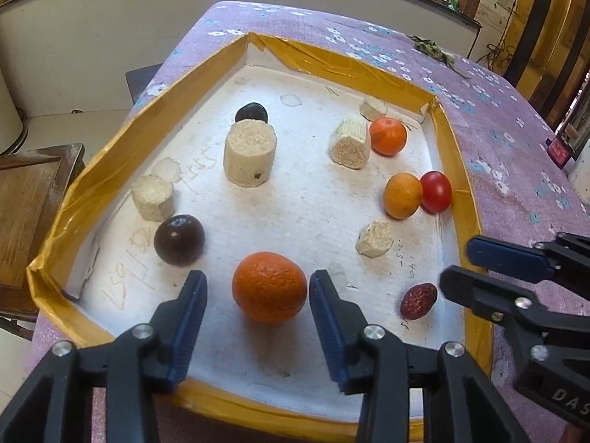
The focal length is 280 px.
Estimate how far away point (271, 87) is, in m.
0.274
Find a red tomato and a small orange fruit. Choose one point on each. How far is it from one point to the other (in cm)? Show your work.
Red tomato: at (435, 185), depth ≈ 18.4 cm
Small orange fruit: at (269, 286), depth ≈ 11.6 cm
Offset in the image plane ≈ 14.0 cm
Depth offset = 18.4 - 11.6 = 6.8 cm
Total distance = √(offset in the image plane² + depth offset²) = √(14.0² + 6.8²) = 15.6 cm
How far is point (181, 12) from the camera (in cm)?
104.1
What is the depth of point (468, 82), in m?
0.442
